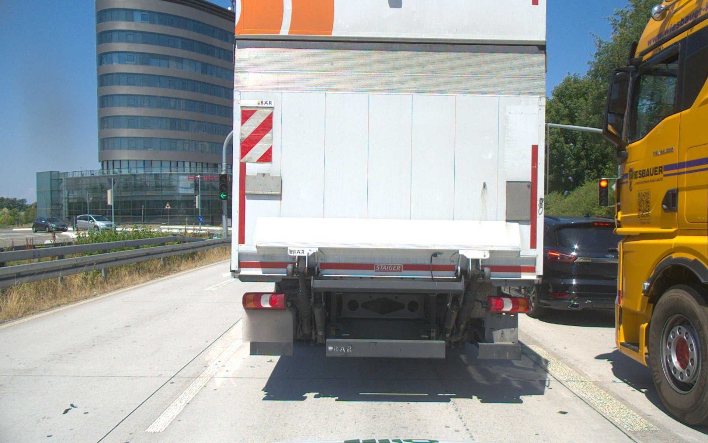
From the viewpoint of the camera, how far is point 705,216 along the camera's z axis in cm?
457

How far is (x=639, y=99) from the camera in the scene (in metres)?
5.81

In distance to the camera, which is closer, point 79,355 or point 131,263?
point 79,355

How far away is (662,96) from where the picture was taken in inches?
220

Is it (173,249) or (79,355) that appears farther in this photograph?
(173,249)

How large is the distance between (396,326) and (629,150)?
283 centimetres

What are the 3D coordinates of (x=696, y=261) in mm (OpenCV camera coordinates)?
(2660, 327, 4706)

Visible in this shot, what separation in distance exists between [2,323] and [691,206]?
8.75 metres

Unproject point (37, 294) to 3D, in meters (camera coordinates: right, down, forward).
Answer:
(-5.74, 1.30, 10.62)

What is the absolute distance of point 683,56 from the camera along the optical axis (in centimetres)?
508

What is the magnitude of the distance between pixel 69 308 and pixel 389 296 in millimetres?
7165

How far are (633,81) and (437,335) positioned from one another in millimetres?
2953

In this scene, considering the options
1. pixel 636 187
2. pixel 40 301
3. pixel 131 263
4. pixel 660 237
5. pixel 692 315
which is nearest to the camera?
pixel 692 315

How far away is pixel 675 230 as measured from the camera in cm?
497

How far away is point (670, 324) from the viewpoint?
4.94m

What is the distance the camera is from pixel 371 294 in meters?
5.18

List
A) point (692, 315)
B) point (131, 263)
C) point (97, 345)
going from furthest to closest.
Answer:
point (131, 263) → point (97, 345) → point (692, 315)

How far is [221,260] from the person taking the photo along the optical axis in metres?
21.4

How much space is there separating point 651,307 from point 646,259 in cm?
42

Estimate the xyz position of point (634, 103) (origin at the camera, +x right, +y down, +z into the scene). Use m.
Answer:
(2.68, -1.06, 5.83)

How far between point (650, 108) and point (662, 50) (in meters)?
0.50

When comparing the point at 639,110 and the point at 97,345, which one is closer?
the point at 639,110

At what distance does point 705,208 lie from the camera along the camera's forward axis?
4563 mm
